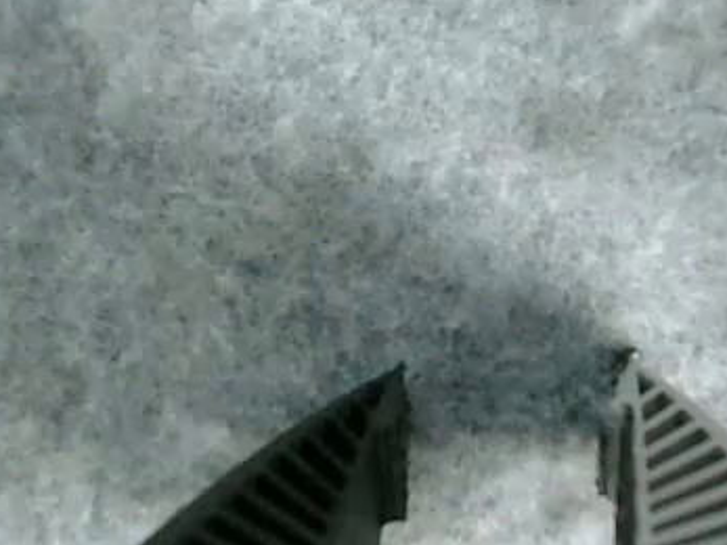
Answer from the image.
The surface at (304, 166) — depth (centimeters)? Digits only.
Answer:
11.8
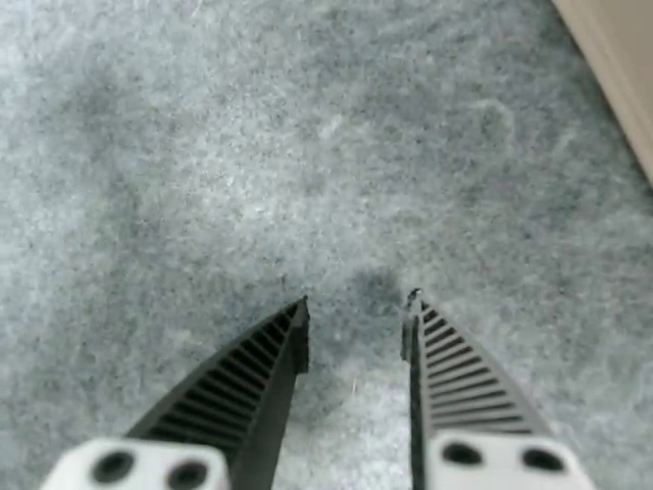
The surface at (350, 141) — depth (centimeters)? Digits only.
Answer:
13.6
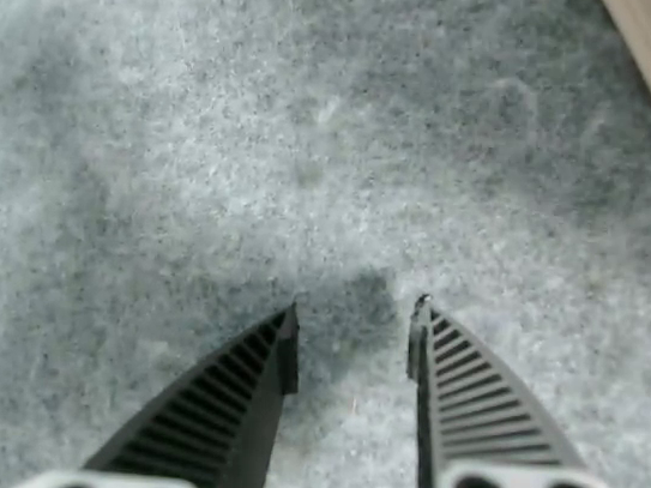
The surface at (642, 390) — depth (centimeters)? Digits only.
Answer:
12.4
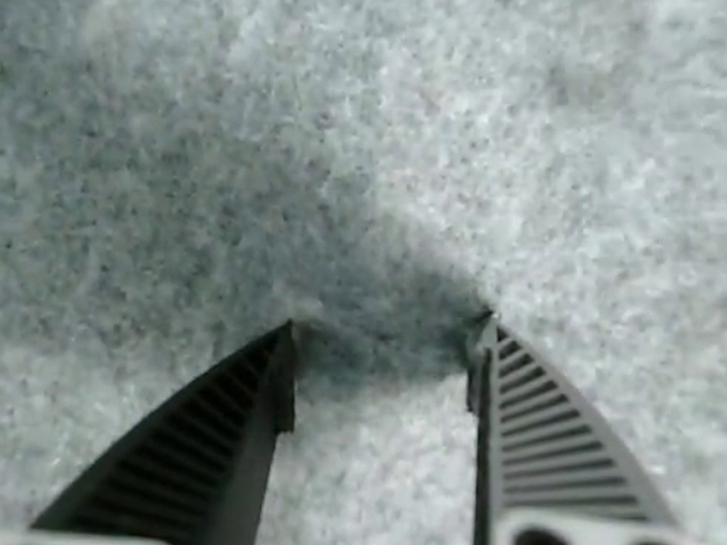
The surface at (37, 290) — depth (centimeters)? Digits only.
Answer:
12.4
